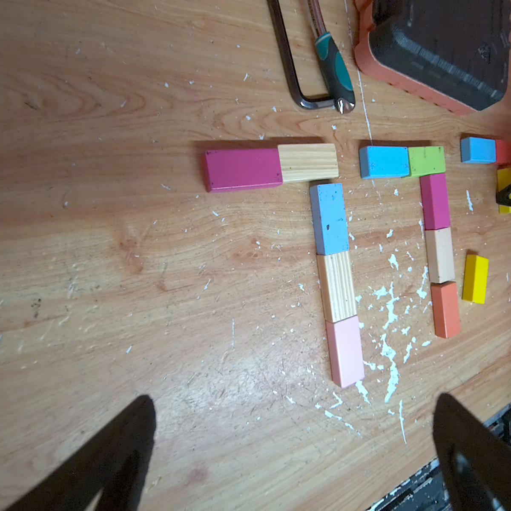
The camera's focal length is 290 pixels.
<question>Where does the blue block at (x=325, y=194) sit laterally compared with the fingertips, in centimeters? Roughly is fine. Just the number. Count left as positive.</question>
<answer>-3</answer>
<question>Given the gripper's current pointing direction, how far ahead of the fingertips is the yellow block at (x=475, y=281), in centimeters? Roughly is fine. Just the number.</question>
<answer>25</answer>
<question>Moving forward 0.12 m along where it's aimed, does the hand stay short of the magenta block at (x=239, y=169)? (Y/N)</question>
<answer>Y</answer>
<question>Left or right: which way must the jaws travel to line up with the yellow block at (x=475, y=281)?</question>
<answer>right</answer>
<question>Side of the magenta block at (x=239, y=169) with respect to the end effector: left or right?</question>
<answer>left</answer>
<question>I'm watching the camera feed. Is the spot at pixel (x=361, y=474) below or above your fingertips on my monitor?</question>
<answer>below</answer>
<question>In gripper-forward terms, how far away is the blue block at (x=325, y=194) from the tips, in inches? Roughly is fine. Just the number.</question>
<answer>7</answer>
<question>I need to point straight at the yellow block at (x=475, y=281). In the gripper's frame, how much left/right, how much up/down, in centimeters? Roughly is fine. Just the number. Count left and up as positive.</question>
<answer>(-24, -12)</answer>
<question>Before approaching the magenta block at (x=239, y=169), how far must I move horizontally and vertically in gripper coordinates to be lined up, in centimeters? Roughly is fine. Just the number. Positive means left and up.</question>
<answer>(4, 4)</answer>
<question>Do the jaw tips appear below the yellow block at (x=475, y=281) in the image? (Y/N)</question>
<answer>Y</answer>
